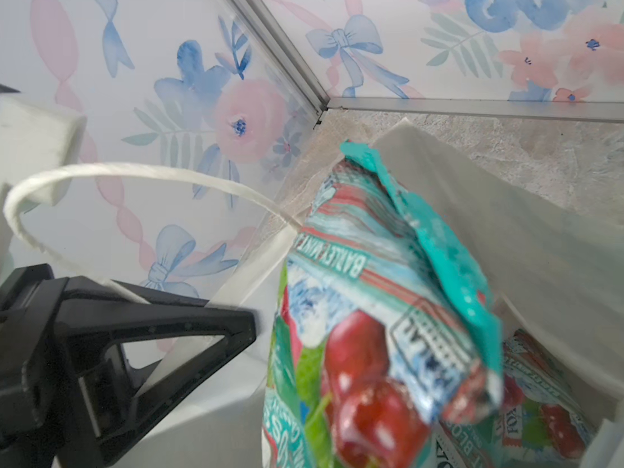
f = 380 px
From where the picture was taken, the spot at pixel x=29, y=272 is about 7.7 inches away.
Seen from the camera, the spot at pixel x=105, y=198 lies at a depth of 21.1 inches.
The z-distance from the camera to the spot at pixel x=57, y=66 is 18.6 inches.
